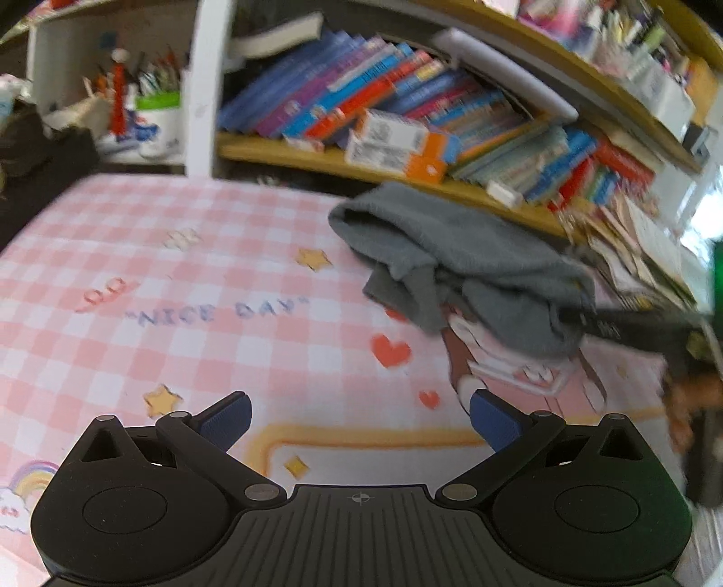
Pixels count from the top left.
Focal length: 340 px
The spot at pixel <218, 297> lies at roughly 270 mm from the camera.
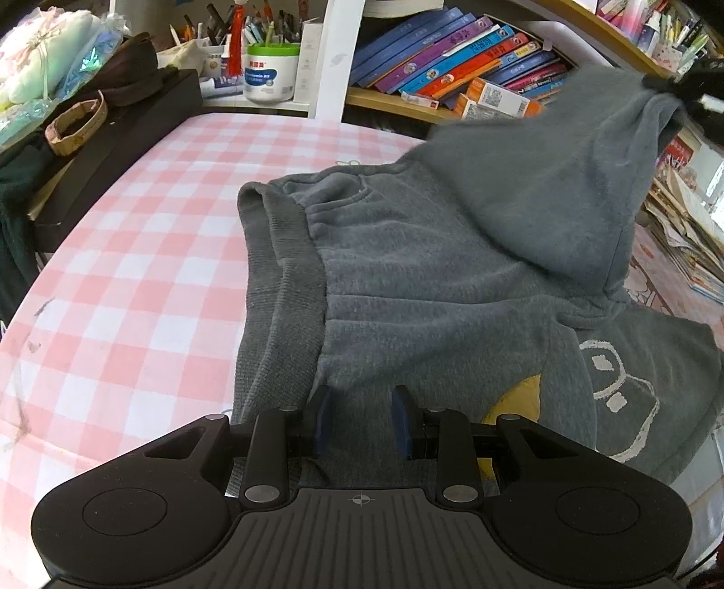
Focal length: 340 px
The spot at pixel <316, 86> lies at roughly 425 mm from the camera.
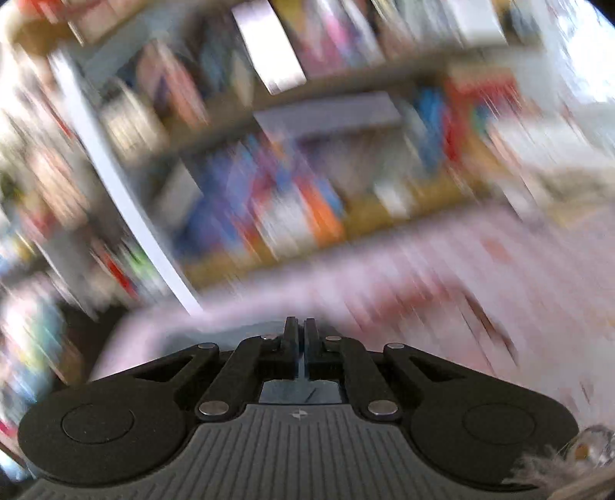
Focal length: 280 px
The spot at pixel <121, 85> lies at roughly 410 mm from the camera.
